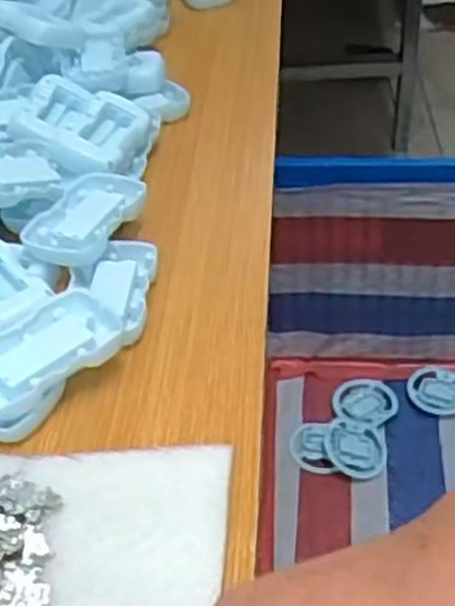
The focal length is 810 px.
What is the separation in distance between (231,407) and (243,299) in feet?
0.304

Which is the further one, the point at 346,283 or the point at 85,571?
the point at 346,283

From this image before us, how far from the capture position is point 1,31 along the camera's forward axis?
0.696 m

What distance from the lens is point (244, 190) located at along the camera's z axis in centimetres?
60.5

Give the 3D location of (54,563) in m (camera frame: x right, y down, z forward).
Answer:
(-0.078, 0.117, 0.363)

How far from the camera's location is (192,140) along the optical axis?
26.83 inches

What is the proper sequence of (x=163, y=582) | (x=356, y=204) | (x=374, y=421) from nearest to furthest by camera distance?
(x=163, y=582) → (x=356, y=204) → (x=374, y=421)

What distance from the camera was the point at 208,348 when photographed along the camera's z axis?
48.2 centimetres

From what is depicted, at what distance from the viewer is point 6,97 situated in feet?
2.103

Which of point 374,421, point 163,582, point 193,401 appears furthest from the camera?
point 374,421

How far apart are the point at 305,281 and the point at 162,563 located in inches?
40.72

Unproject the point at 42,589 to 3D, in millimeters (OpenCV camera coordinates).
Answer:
(-81, 125, 353)

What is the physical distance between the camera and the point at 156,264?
0.532 metres

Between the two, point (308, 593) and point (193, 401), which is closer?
point (308, 593)

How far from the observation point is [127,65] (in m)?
0.698

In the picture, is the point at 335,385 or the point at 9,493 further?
the point at 335,385

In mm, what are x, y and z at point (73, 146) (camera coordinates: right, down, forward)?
(-112, -114, 585)

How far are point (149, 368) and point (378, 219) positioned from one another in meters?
0.846

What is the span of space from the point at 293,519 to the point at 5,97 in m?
0.864

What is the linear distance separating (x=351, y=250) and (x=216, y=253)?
30.82 inches

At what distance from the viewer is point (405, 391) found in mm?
1418

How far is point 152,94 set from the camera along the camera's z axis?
2.293ft

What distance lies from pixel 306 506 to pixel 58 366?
0.933 meters
